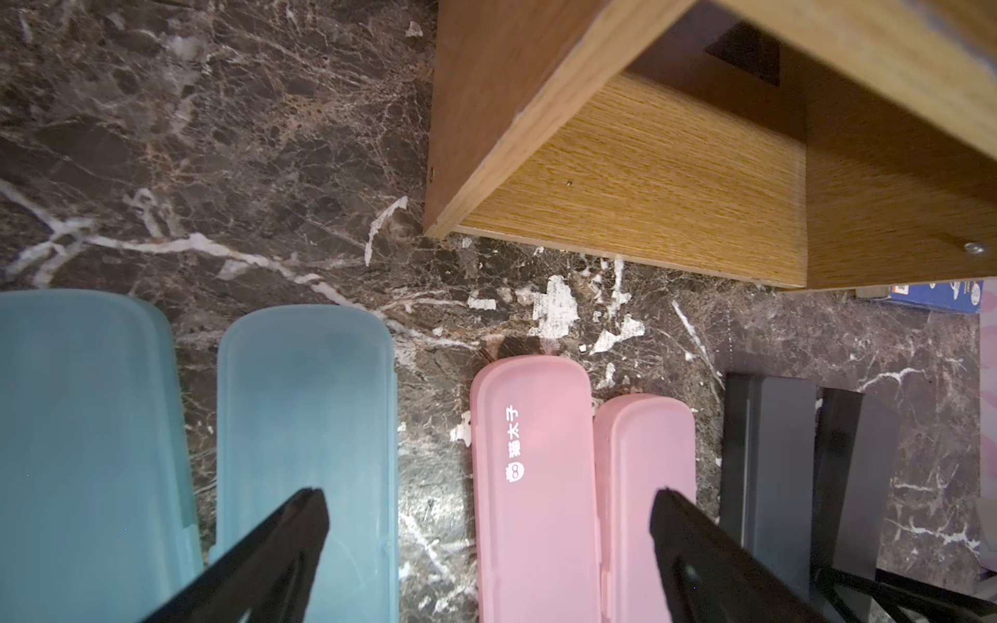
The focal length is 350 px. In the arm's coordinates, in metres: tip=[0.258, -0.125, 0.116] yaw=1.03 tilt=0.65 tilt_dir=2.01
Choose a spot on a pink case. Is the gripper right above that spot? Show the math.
Pink case: at (531, 394)
Where the gripper would land: (411, 419)
Offset right in the picture ≈ 0.064 m
Offset up in the picture ≈ 0.013 m
Picture right, in the arm's axes = (cos(yaw), sin(yaw)) = (cos(1.03), sin(1.03)) = (0.515, 0.857)
Picture up, in the arm's axes = (-sin(yaw), cos(yaw)) = (-0.857, 0.515)
Move = offset right × picture right + offset up × picture up = 0.064 × (0.515, 0.857) + 0.013 × (-0.857, 0.515) = (0.022, 0.062) m
New position = tip + move = (0.258, -0.125) + (0.022, 0.062) = (0.280, -0.063) m
Distance to move = √(0.022² + 0.062²) = 0.066 m
Lined up (within 0.02 m)? 0.066 ≥ 0.02, so no
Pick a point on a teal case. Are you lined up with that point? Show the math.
Teal case: at (306, 360)
Where the gripper would land: (411, 419)
Offset right in the picture ≈ -0.051 m
Offset up in the picture ≈ 0.033 m
Picture right, in the arm's axes = (cos(yaw), sin(yaw)) = (cos(1.03), sin(1.03)) = (0.515, 0.857)
Picture up, in the arm's axes = (-sin(yaw), cos(yaw)) = (-0.857, 0.515)
Move = offset right × picture right + offset up × picture up = -0.051 × (0.515, 0.857) + 0.033 × (-0.857, 0.515) = (-0.055, -0.027) m
New position = tip + move = (0.258, -0.125) + (-0.055, -0.027) = (0.203, -0.152) m
Distance to move = √((-0.055)² + (-0.027)²) = 0.061 m
Lined up (within 0.02 m)? 0.061 ≥ 0.02, so no
